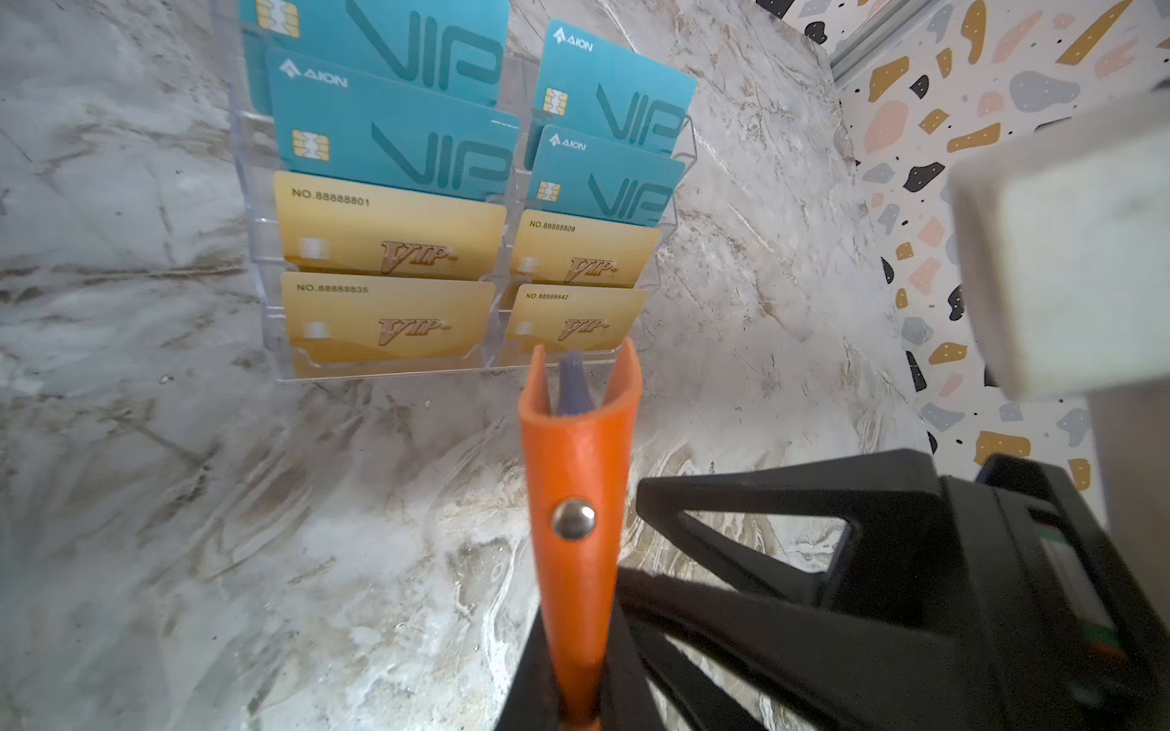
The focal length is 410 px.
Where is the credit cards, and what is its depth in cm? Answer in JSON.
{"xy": [386, 233], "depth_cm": 17.0}
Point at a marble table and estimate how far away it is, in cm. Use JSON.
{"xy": [189, 506], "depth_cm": 16.6}
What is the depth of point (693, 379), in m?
0.323
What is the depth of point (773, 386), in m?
0.374
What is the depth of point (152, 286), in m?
0.173
